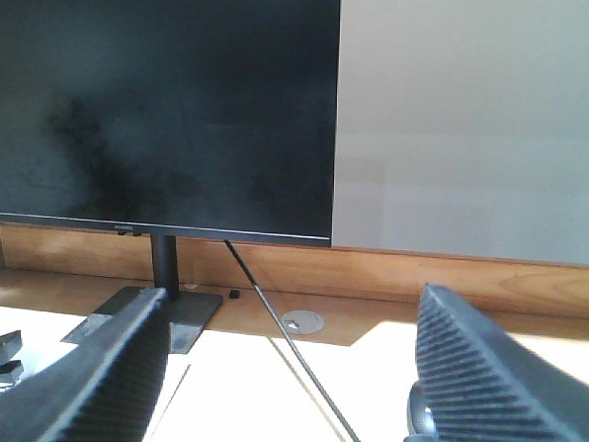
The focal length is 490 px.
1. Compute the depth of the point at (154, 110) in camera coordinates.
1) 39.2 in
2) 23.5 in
2)
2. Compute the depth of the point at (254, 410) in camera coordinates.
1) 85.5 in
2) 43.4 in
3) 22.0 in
3)
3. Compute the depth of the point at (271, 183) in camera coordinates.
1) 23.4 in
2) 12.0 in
1)
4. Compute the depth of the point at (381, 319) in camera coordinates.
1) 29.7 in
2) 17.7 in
1)
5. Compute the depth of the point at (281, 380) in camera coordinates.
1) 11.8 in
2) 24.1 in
2)
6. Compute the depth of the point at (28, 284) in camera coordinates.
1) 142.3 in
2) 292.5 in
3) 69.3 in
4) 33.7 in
4)
